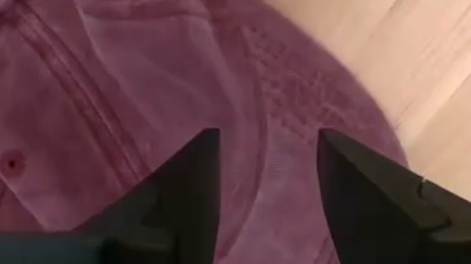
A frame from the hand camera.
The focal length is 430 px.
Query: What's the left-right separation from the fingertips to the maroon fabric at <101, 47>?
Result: 5.5 cm left
